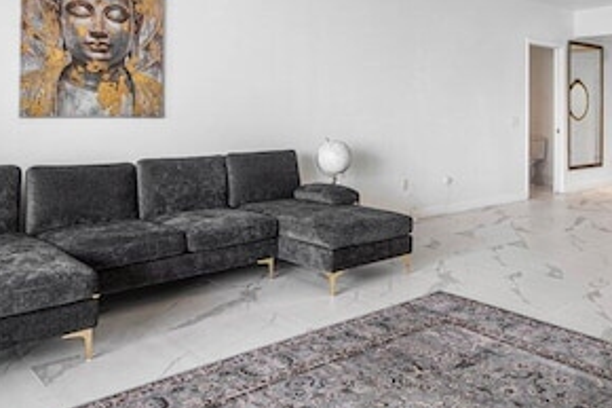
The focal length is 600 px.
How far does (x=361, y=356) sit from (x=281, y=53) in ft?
10.7

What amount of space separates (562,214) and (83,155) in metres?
5.28

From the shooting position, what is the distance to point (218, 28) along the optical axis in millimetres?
5283

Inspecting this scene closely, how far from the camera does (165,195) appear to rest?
15.8 ft

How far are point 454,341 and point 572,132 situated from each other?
22.2 feet

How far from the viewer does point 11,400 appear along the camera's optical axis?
10.3 feet

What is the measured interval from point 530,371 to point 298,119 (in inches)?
138

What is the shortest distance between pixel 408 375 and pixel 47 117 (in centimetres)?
318

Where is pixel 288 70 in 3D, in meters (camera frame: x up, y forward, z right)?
(1.28, 5.73, -0.15)

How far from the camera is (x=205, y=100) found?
5317 mm

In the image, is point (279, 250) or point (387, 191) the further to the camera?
point (387, 191)

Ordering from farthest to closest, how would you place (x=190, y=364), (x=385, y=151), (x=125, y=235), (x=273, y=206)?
(x=385, y=151)
(x=273, y=206)
(x=125, y=235)
(x=190, y=364)

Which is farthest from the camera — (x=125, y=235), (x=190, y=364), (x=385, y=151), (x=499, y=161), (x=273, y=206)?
(x=499, y=161)

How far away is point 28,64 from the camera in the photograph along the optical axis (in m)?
4.52

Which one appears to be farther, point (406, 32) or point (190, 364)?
point (406, 32)

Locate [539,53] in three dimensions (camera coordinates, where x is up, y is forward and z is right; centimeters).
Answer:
(245, 916, 384)

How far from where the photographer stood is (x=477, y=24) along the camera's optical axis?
7261mm

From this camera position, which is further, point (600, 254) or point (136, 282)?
point (600, 254)

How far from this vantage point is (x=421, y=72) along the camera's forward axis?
22.2 ft

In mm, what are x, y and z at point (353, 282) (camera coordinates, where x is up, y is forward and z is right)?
(-568, 4689, 390)

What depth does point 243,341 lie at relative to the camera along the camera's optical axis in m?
3.66

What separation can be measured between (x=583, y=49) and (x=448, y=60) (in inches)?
135

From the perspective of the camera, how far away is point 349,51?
20.1 ft
